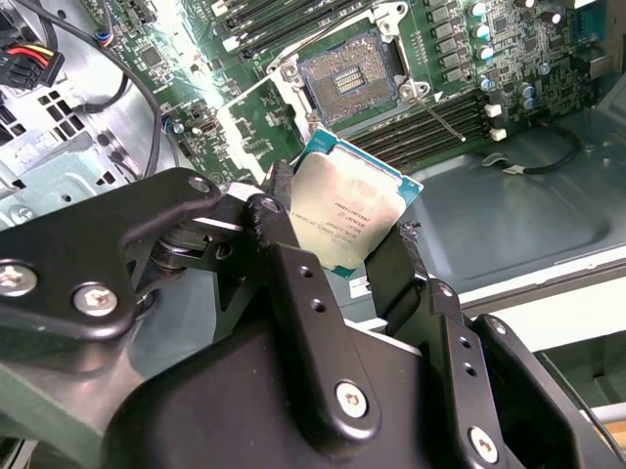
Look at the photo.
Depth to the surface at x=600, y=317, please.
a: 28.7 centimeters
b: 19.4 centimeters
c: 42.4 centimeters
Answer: b
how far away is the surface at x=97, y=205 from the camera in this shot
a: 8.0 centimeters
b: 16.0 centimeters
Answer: a
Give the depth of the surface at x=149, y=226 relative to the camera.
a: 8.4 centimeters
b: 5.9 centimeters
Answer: a
